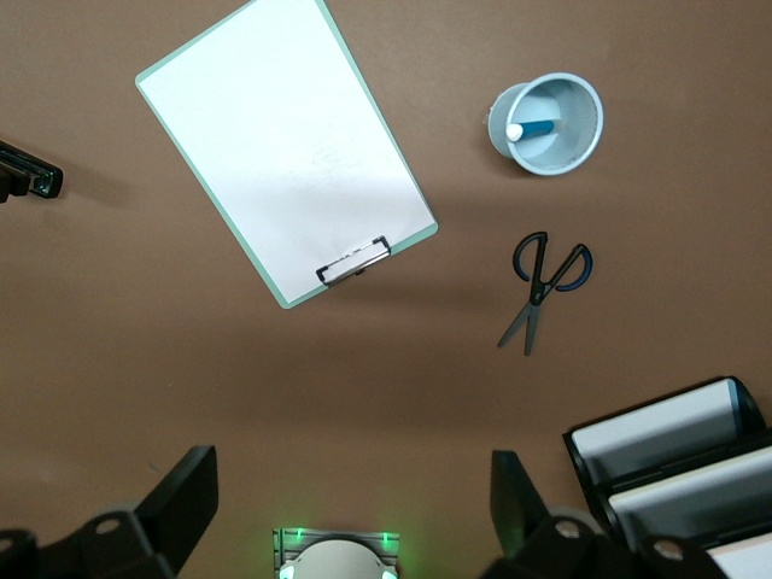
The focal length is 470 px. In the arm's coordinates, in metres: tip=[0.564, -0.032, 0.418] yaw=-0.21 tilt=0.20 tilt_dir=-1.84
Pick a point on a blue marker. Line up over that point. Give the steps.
Blue marker: at (519, 132)
Where the gripper would land: (379, 234)
Offset right in the picture ~ 0.127 m
Offset up in the picture ~ 0.112 m
Picture right, in the arm's axes = (cos(yaw), sin(yaw)) = (cos(-0.21), sin(-0.21)) = (0.978, -0.208)
Picture up, in the arm's axes = (-sin(yaw), cos(yaw)) = (0.208, 0.978)
Move = offset right * picture right + offset up * picture up = 0.127 * (0.978, -0.208) + 0.112 * (0.208, 0.978) = (0.148, 0.083) m
New position = tip + move = (0.564, -0.032) + (0.148, 0.083) = (0.712, 0.051) m
Length of the move = sqrt(0.148**2 + 0.083**2) = 0.170 m
Lined up already (within 0.02 m)? 0.170 >= 0.02, so no
